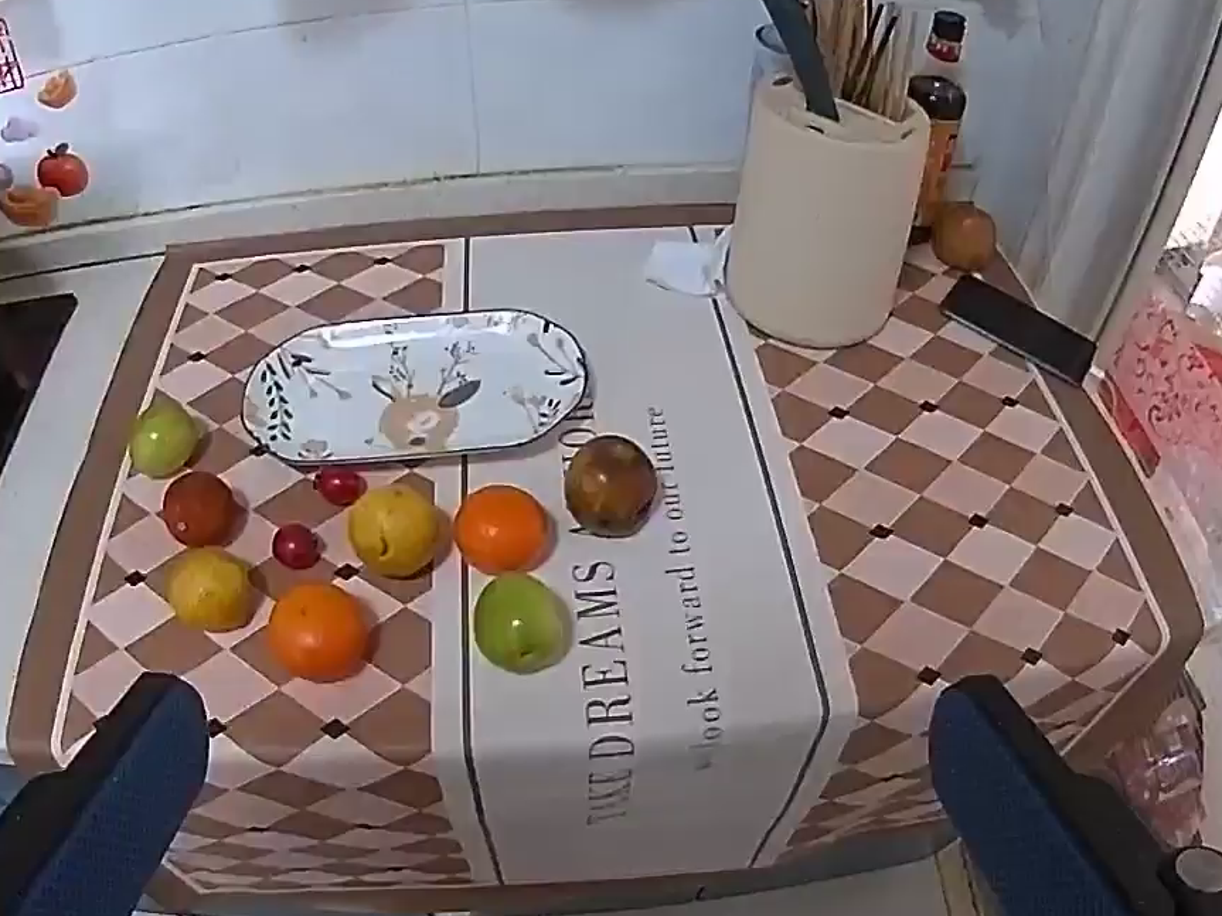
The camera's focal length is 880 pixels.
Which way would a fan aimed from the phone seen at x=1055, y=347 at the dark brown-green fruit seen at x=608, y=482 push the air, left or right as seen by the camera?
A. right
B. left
B. left
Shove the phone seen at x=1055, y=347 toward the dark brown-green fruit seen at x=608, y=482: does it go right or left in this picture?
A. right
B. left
B. left
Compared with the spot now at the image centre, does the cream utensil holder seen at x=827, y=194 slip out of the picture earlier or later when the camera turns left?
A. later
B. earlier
B. earlier
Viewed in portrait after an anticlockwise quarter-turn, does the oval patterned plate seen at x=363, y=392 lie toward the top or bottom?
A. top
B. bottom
B. bottom
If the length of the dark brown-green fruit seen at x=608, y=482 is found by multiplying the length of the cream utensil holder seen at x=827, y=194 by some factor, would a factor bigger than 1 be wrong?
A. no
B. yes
B. yes
